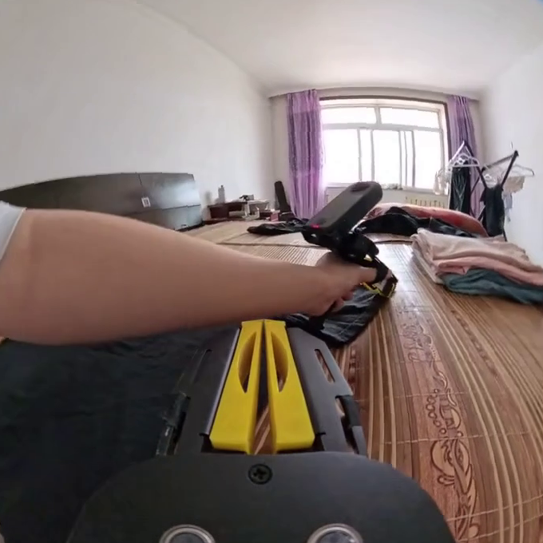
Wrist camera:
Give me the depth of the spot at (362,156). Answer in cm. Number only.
419.9
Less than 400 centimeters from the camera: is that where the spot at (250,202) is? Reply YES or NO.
YES
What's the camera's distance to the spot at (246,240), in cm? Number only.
128.9
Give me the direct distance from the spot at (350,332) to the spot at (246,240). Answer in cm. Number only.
99.1
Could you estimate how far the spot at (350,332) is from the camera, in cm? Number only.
38.6
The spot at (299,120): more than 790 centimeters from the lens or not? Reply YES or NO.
NO
